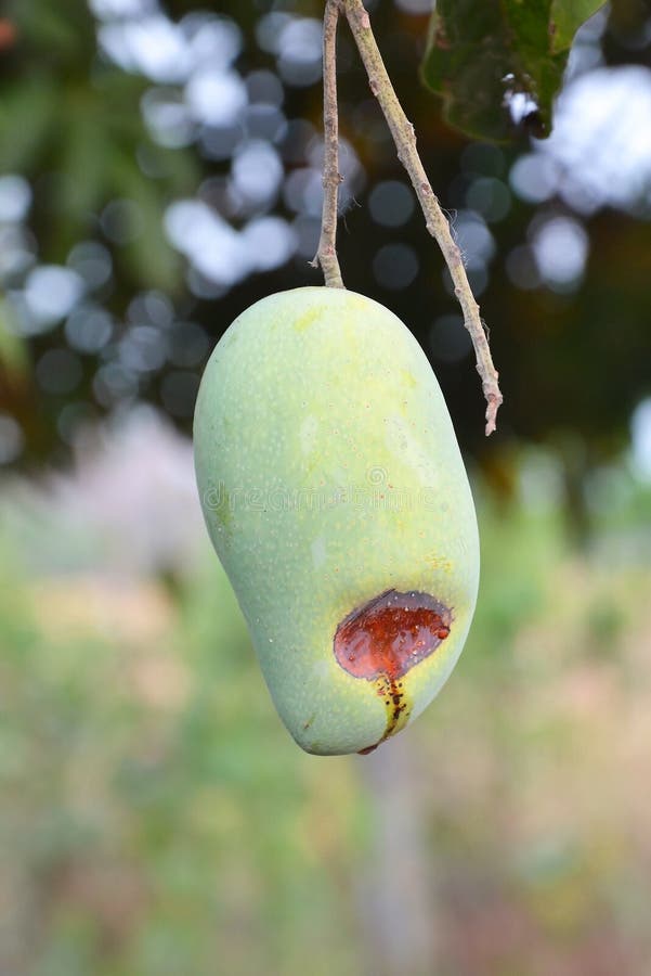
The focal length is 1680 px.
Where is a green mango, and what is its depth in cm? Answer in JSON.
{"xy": [337, 512], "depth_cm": 41.9}
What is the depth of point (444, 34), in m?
0.500
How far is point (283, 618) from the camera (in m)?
0.435
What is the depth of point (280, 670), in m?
0.439
